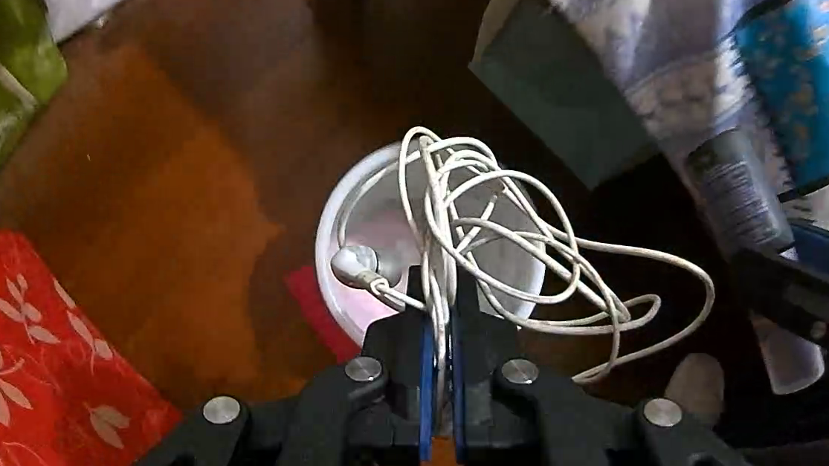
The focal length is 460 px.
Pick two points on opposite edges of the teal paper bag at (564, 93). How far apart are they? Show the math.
True span ~ 26.6 cm
Edges: (484, 12), (636, 165)
Span in the image = sqrt((636 - 484)**2 + (165 - 12)**2) = 216 px
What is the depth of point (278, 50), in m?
0.557
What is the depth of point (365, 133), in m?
0.558
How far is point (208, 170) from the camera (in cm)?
50.1
